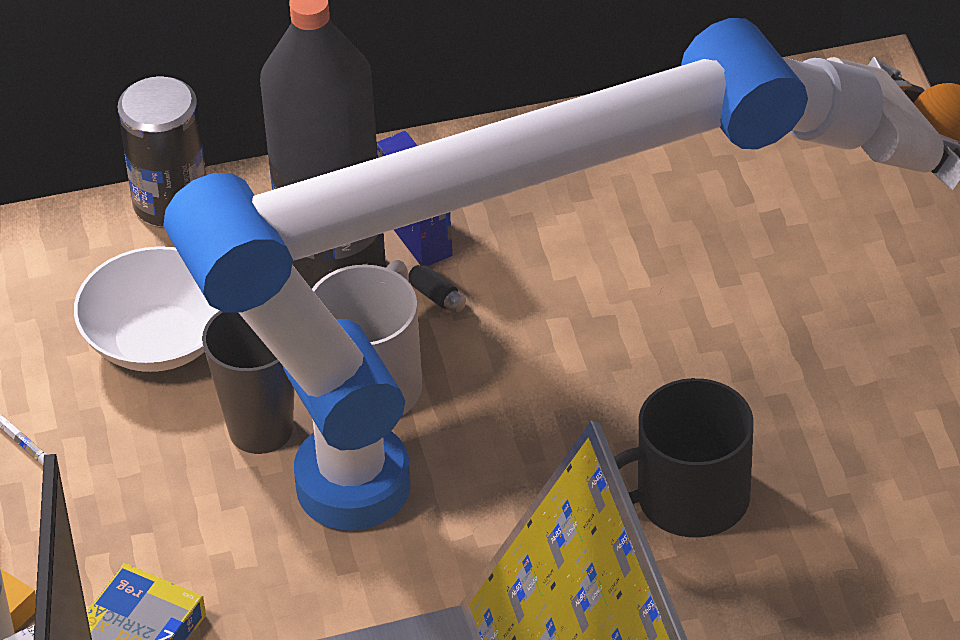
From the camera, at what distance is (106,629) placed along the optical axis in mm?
2535

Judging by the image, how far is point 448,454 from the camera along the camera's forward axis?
2.675 metres

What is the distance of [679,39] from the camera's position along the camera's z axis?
320.9 centimetres

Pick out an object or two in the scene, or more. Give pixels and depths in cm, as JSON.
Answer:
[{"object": "can", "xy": [160, 143], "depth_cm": 277.8}, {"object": "bowl", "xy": [143, 310], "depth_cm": 278.6}]

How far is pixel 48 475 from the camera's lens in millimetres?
2131

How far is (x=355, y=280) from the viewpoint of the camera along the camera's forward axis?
269.5 cm

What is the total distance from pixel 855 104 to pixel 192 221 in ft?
1.768

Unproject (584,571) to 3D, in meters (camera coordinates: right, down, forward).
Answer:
(0.076, 0.182, 2.419)

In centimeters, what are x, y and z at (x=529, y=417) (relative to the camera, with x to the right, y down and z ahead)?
(4.0, 7.9, 269.9)

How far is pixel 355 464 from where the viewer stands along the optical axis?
2.592 metres

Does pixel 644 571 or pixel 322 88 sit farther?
pixel 322 88

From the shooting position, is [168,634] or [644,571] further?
[168,634]

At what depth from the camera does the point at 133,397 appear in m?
2.727

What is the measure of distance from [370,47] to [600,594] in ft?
2.868

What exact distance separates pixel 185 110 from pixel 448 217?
0.774ft

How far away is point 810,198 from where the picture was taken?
2.856m

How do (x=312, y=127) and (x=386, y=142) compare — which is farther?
(x=386, y=142)

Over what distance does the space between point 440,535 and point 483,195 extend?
31.2 centimetres
